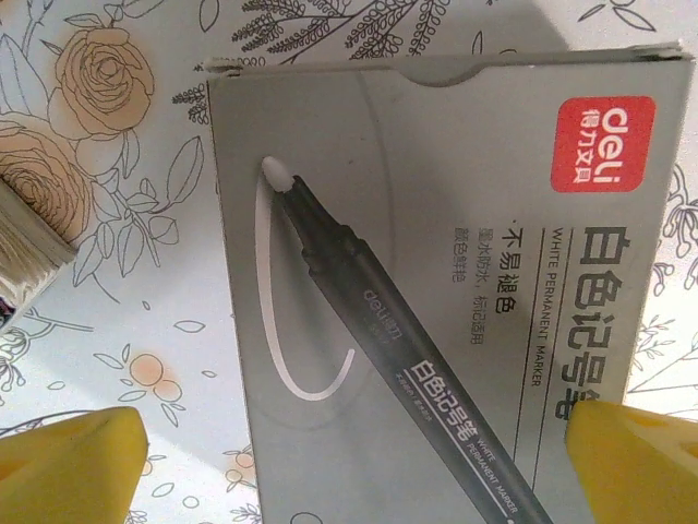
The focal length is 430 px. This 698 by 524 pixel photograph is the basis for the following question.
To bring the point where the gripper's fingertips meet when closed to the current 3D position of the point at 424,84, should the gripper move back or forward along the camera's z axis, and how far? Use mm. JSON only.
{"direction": "back", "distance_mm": 20}

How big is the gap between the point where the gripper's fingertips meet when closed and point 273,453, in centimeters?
2.5

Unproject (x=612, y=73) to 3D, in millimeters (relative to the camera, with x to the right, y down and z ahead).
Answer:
(44, -32, 71)

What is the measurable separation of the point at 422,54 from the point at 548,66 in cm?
4.0

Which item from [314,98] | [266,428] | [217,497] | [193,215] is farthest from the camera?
[217,497]

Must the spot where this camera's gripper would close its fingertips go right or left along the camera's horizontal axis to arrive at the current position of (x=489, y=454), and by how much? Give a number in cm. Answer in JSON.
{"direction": "right", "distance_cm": 2.9}

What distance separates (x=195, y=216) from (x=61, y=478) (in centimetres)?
7.2

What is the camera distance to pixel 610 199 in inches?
3.08

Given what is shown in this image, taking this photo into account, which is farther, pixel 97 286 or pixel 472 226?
pixel 97 286

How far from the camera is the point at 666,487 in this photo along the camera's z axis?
0.066 meters

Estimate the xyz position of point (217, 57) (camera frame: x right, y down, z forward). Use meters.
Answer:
(-0.034, -0.052, 0.108)

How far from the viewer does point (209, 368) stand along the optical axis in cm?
13.8

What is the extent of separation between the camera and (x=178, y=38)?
0.351ft

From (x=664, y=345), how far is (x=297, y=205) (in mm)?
113

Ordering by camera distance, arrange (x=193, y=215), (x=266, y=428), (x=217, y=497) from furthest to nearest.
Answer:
(x=217, y=497), (x=193, y=215), (x=266, y=428)

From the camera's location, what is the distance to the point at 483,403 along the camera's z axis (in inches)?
3.71

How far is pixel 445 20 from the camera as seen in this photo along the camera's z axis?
0.100m

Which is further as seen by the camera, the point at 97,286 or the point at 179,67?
the point at 97,286

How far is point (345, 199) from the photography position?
0.081m

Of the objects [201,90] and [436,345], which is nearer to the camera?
[436,345]

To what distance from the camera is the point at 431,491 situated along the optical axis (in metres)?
0.102

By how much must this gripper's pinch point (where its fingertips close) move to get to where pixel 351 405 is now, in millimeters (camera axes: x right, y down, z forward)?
(-1, -3, 3)

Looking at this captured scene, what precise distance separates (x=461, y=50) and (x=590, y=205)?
5.0cm

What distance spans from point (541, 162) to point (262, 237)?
54 millimetres

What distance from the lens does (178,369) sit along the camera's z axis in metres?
0.139

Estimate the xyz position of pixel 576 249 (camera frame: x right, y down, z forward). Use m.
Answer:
(0.043, -0.002, 0.082)

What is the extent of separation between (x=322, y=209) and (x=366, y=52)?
4.8cm
